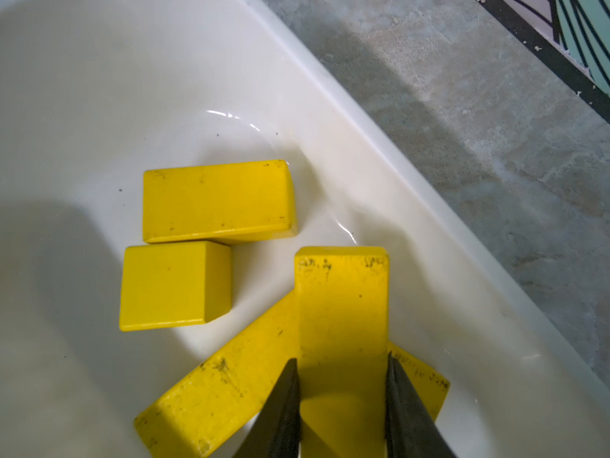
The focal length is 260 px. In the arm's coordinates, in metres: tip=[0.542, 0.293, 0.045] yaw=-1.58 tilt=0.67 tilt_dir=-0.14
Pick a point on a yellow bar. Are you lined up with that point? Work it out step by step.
Yellow bar: at (343, 302)
Spot straight below the gripper: (339, 373)
Offset right in the image ≈ -0.001 m
Offset up in the image ≈ 0.025 m
Image right, in the arm's axes = (cos(yaw), sin(yaw)) = (cos(-1.58), sin(-1.58)) = (-0.009, -1.000)
Image up, in the arm's axes = (-sin(yaw), cos(yaw)) = (1.000, -0.009)
Move = offset right * image right + offset up * image up = -0.001 * (-0.009, -1.000) + 0.025 * (1.000, -0.009) = (0.025, 0.001) m
New position = tip + move = (0.542, 0.293) + (0.025, 0.001) = (0.567, 0.294) m
Length of the move = sqrt(0.025^2 + 0.001^2) = 0.025 m
Lined up (within 0.02 m)? 0.025 >= 0.02, so no
